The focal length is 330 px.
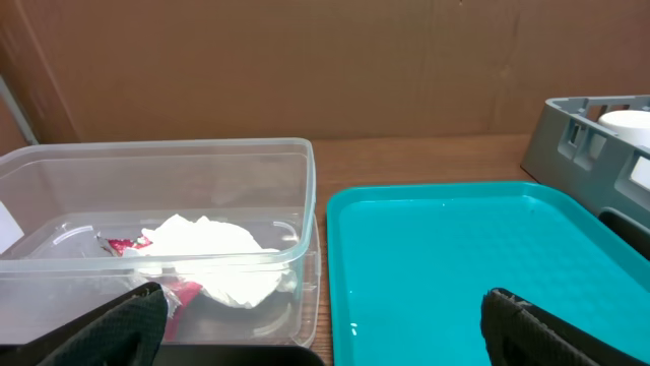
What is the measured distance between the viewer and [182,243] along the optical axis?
282 mm

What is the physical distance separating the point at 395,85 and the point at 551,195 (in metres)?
0.295

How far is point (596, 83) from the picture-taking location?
22.96 inches

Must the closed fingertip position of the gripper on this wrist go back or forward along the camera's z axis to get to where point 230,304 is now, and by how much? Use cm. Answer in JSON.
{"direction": "forward", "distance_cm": 13.4}

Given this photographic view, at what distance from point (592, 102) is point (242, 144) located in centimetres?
49.4

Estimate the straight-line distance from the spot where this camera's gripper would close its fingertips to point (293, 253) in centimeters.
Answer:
10.8

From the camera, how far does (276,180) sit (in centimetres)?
37.8

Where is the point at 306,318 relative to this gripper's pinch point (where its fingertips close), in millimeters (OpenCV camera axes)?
(-16, 79, 180)

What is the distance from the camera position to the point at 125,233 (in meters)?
0.378

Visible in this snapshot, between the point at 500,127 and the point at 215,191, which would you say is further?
the point at 500,127

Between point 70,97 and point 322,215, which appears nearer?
point 322,215

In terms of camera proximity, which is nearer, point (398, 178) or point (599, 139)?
point (599, 139)

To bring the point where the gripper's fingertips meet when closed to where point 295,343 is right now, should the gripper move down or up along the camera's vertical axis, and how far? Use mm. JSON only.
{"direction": "down", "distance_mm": 91}

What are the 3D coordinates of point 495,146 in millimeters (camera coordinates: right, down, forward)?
(298, -66, 580)

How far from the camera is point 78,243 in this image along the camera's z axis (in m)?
0.366

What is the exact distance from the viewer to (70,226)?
0.385m

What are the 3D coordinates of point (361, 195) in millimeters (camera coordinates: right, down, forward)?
(45, 15, 429)

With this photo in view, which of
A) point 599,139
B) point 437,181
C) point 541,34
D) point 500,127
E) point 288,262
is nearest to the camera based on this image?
point 288,262

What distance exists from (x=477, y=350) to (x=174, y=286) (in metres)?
0.227

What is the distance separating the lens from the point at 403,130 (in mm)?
617

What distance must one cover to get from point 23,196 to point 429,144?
22.34 inches

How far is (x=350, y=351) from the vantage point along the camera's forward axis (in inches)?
9.87

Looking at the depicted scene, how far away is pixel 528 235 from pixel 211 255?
13.43 inches

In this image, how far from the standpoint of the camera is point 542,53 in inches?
21.75

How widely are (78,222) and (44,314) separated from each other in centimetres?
20.3

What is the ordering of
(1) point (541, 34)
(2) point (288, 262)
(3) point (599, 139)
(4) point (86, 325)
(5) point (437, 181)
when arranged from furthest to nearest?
(1) point (541, 34), (5) point (437, 181), (3) point (599, 139), (2) point (288, 262), (4) point (86, 325)

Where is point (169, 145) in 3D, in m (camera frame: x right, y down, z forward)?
(-0.169, -0.041, 0.353)
